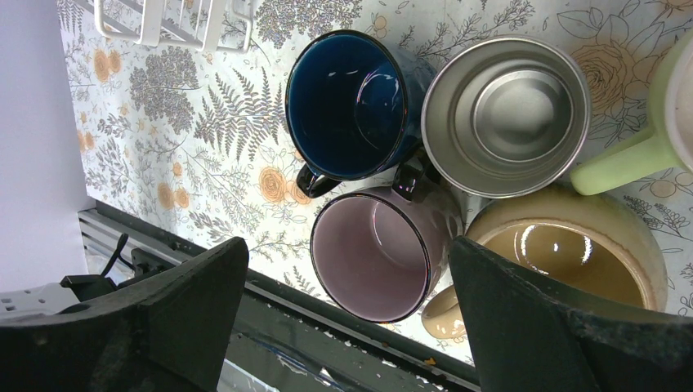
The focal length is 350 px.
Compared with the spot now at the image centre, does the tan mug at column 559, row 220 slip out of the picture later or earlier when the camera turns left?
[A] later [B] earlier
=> [B]
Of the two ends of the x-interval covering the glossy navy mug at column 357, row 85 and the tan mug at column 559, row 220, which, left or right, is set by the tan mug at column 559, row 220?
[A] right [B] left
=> [A]
